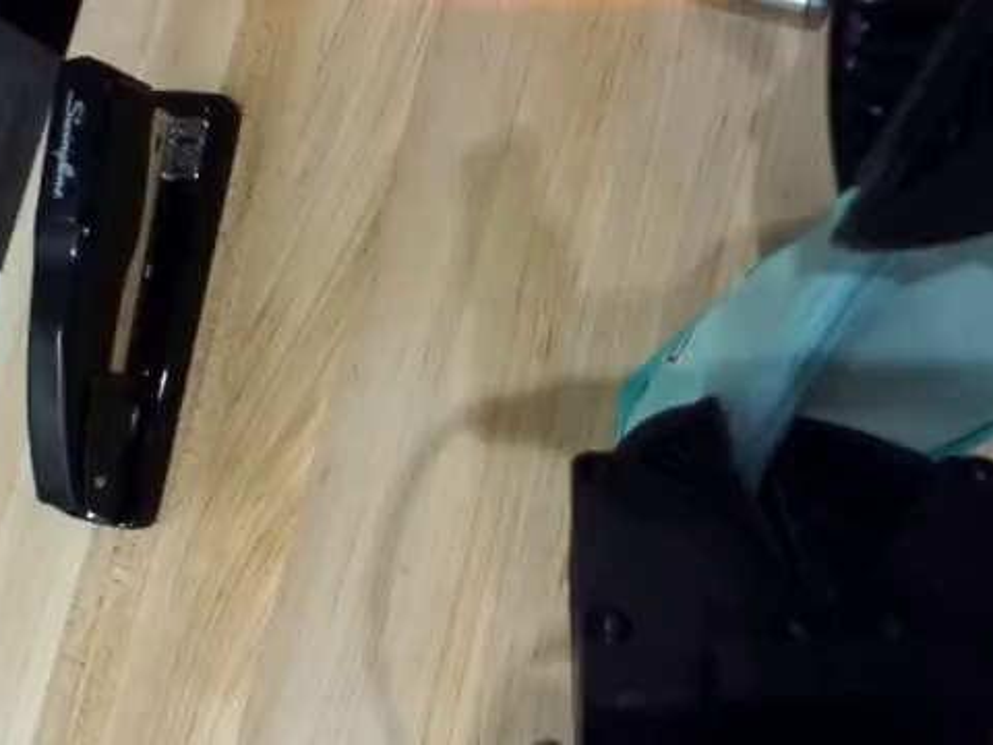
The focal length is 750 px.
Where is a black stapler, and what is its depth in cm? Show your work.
Position in the image: (118, 311)
Opposite edges: (67, 512), (151, 88)
Size in pixels = √((151 - 67)² + (512 - 88)²) = 432 px
Physical size ≈ 16.6 cm
Depth = focal length · physical size / size in pixels = 750 · 16.6 / 432 = 28.8 cm
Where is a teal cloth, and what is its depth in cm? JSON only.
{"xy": [874, 352], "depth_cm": 18.2}
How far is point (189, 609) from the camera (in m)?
0.308
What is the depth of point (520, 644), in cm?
27.6
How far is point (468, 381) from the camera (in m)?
0.293
